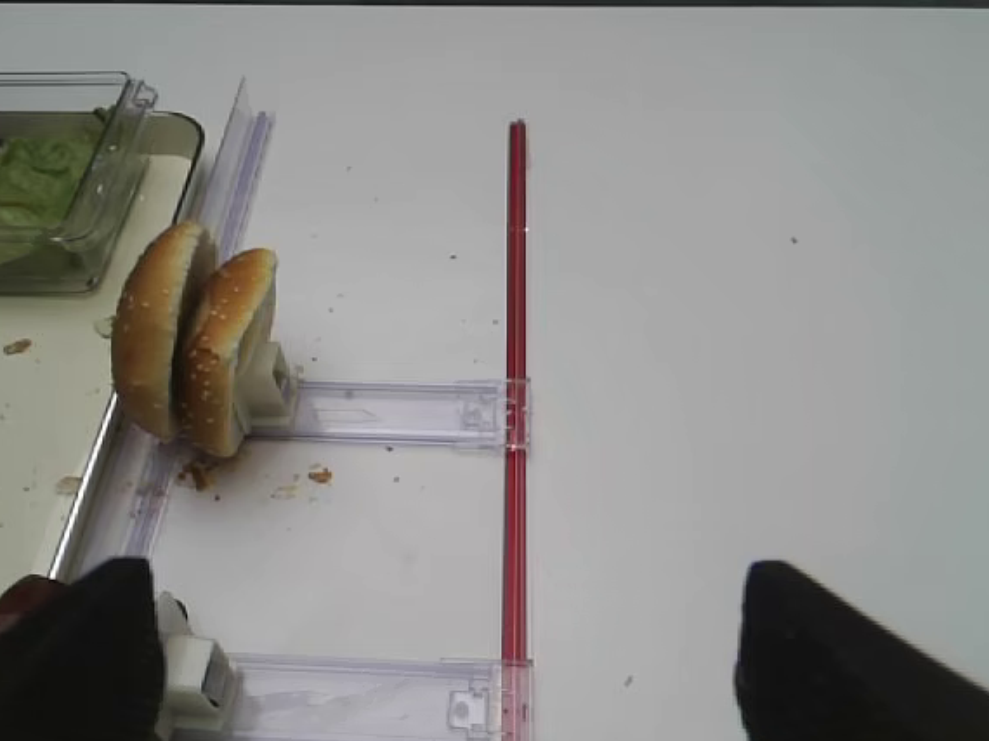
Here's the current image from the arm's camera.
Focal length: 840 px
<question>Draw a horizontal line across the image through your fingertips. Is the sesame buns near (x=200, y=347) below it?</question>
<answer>No.</answer>
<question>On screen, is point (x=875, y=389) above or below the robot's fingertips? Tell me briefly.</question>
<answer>Point (x=875, y=389) appears above the robot's fingertips in the image.</answer>
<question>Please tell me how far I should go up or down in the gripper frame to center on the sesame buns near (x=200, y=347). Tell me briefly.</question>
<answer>You'd move 2.6 centimetres down.</answer>
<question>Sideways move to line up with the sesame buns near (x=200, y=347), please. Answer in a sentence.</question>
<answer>The off-center distance of the sesame buns near (x=200, y=347) from the gripper centerline is 9.1 centimetres to the left.</answer>
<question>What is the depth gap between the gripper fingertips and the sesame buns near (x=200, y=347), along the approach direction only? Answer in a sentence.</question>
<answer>The approach depth from the fingertips to the sesame buns near (x=200, y=347) is about 19.9 centimetres.</answer>
